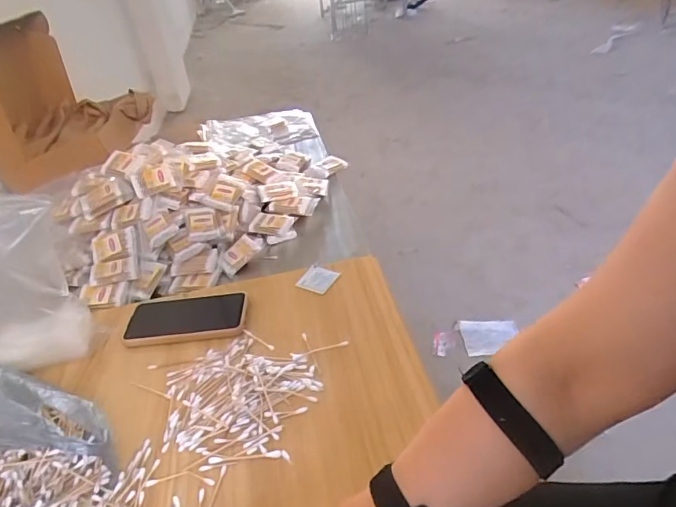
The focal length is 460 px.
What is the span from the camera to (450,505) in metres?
0.302

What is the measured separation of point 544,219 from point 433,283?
51.9 cm

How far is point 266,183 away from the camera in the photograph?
988mm

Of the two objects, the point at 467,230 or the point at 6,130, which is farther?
the point at 467,230

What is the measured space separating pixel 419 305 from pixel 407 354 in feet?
2.903

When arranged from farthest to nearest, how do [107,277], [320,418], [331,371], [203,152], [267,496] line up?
[203,152] > [107,277] > [331,371] > [320,418] > [267,496]

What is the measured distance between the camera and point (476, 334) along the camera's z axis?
1.263m

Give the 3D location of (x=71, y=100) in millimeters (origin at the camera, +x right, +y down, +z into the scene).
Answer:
(-831, -477, 1408)

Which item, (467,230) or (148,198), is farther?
(467,230)

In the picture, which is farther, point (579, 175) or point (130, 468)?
point (579, 175)

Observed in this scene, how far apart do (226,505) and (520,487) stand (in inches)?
10.41

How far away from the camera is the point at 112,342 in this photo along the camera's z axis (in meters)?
0.617

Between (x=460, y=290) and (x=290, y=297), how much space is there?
91.6 cm

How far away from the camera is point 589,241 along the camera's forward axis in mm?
1512

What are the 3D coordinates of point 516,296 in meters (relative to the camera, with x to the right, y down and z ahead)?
(0.538, 0.131, 1.403)

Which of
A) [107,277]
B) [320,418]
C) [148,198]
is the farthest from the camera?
[148,198]

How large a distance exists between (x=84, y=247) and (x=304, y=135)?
707mm

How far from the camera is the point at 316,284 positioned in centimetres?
67.8

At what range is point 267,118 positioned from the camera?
141.7cm

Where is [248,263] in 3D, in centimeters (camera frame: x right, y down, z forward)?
(-16.2, 1.8, 82.8)

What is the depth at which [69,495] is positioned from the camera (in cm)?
42.4

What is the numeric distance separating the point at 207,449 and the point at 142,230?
46.9cm

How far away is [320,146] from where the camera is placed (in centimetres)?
121.9
